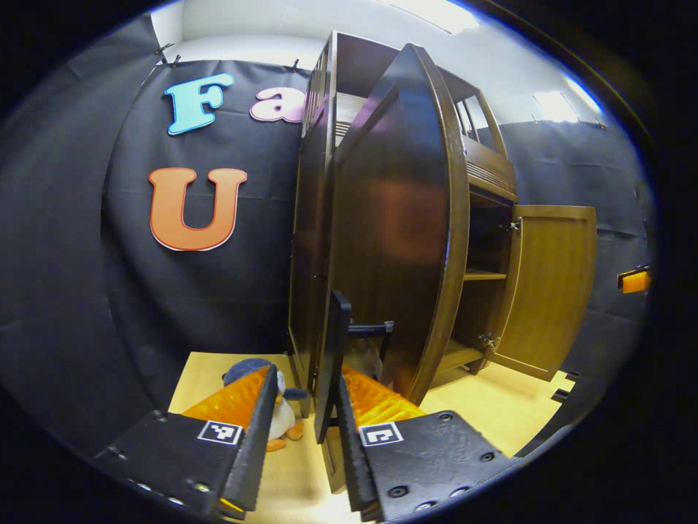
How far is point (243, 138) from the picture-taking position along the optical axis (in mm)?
603

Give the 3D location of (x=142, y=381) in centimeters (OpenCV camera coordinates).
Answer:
(-67.7, 47.0, 44.7)

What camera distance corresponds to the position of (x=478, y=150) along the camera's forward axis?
1.440 feet

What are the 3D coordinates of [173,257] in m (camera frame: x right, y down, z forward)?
(-0.501, -0.016, 0.531)

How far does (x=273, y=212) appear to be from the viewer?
66.9 cm

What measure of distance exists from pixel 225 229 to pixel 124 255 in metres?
0.341

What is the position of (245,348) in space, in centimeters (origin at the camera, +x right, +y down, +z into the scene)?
(-33.5, 33.1, 66.6)

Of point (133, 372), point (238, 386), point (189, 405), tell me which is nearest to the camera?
point (238, 386)

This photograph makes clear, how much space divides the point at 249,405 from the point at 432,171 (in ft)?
0.510

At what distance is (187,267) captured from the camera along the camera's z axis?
1.825 ft

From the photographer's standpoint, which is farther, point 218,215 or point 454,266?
point 218,215

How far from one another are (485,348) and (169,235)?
3.273ft

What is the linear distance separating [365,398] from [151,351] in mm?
800

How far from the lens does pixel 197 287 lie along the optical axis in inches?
22.66

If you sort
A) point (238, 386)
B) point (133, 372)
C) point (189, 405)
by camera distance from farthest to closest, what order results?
1. point (133, 372)
2. point (189, 405)
3. point (238, 386)

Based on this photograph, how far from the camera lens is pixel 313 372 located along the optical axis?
345 millimetres

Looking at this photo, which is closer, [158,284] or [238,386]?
[238,386]

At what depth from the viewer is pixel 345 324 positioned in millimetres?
104

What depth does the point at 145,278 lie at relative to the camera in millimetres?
486

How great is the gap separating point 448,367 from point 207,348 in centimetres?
72.4

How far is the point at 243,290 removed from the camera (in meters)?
0.646

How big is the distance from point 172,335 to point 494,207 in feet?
3.499
